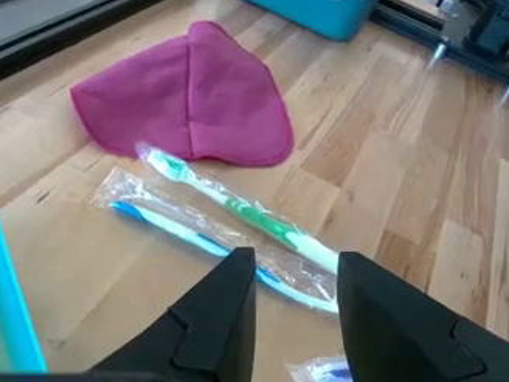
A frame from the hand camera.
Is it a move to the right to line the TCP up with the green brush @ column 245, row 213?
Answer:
No.
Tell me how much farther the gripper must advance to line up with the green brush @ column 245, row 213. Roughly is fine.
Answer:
Around 23cm forward.
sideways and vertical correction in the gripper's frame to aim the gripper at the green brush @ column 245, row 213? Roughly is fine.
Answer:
Go 1cm left and 8cm down.
